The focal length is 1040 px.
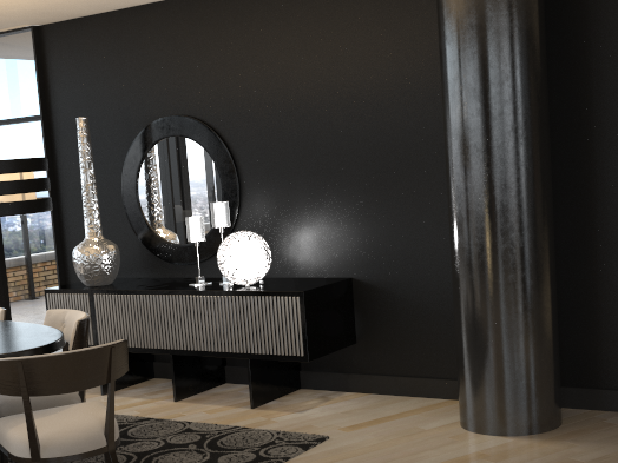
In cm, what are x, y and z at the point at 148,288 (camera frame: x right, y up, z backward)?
(-110, -39, -705)

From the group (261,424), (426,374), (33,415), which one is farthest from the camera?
(426,374)

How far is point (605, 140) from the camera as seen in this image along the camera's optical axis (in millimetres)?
5875

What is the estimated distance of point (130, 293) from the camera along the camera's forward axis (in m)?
7.03

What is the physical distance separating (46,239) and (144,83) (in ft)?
5.29

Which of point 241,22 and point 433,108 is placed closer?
point 433,108

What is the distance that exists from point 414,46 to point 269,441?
2521mm

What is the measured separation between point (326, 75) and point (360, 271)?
127 cm

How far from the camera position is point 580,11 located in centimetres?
588

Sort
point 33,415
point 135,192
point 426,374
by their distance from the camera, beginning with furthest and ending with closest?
point 135,192 > point 426,374 > point 33,415

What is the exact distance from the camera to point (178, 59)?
7349 mm

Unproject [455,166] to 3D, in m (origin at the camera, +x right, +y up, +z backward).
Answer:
(0.78, 0.34, -5.64)

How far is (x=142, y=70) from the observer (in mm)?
7531

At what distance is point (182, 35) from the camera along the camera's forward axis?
731cm

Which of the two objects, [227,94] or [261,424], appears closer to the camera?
[261,424]

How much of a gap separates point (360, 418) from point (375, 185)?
1.48 meters

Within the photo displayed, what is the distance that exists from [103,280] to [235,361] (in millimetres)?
1108

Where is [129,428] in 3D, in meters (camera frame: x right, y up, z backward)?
(-1.10, -1.20, -6.24)

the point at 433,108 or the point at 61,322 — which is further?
the point at 433,108

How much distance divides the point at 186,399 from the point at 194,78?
7.33ft

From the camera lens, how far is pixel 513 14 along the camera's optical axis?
5.45m

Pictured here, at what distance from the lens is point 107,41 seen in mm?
7673

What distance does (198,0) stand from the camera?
7.21 m
